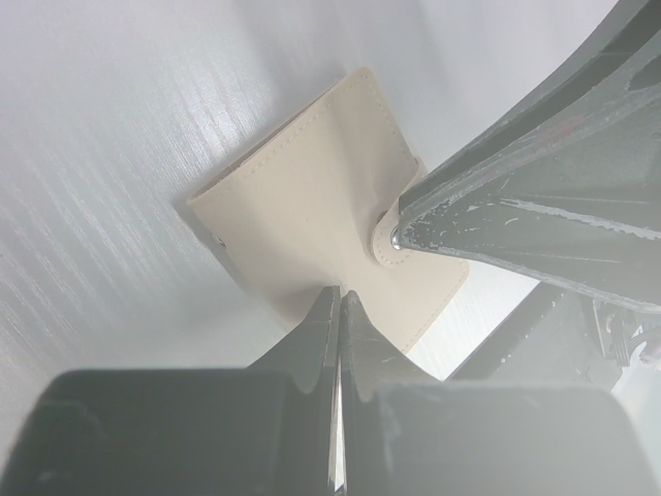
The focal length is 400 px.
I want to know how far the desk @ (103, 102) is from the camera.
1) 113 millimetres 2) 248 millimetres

1

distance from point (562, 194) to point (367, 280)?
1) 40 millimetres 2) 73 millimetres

2

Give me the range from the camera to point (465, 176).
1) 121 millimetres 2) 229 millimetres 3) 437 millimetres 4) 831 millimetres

1

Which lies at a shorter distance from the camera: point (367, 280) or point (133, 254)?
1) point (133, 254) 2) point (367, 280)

1

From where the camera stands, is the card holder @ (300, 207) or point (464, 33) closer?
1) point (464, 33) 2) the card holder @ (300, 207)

2

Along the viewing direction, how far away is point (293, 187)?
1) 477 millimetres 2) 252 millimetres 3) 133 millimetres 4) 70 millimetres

3

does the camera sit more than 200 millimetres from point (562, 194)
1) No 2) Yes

1

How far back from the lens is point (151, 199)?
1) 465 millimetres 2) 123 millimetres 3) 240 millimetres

2

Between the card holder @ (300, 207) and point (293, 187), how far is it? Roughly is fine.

7 millimetres.

